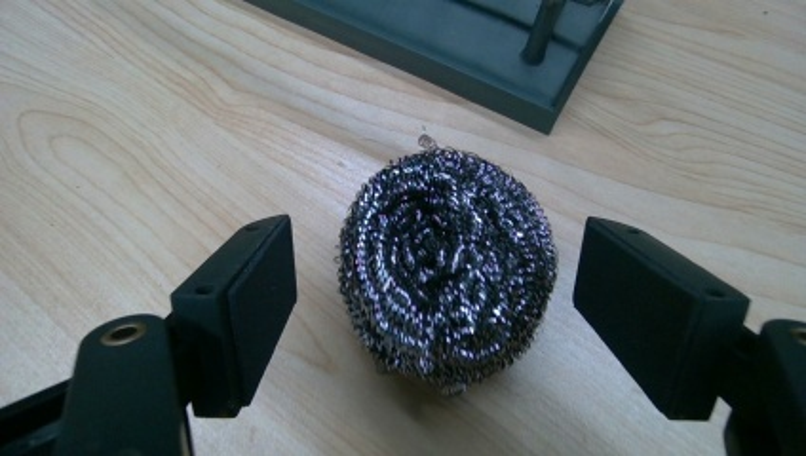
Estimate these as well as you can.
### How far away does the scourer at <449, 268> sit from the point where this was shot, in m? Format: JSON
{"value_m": 0.108}

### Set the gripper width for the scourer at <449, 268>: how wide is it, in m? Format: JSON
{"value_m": 0.060}

